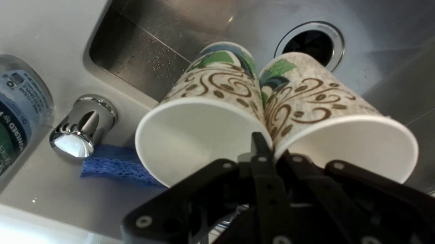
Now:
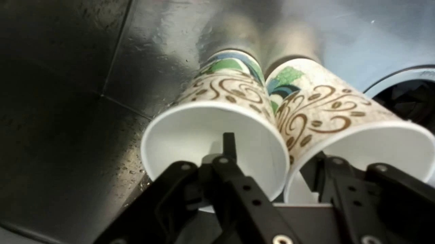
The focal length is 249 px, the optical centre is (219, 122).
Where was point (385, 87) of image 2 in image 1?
[298, 33]
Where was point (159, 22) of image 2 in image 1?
out of view
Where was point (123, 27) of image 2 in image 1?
out of view
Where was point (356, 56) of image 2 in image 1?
[284, 10]
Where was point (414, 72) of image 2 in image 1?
[314, 25]
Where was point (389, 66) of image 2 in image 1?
[301, 19]
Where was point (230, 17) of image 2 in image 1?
out of view
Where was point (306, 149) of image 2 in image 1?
moved
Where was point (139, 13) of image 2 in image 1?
out of view
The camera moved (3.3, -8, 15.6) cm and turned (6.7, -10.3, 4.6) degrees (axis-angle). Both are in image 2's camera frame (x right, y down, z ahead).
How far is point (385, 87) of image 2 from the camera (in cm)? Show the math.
In image 1: (298, 33)
Lens distortion: small
Without the rotation = (298, 33) rotated by (-6.7, 10.3, -4.6) degrees = (340, 51)
Shift in x = 340 - 385 = -45 px
Pixels from centre = 340 - 219 = 121 px
Depth = (focal length * move right - pixels from centre * move ahead) / shift = (249 * 3.3 - 121 * 15.6) / (-45) = (821.7 - 1887.6) / (-45) = -1065.9 / (-45) = 23.7 cm
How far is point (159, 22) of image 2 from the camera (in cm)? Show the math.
In image 1: out of view, so can't triangulate
Depth ~ 21.7 cm
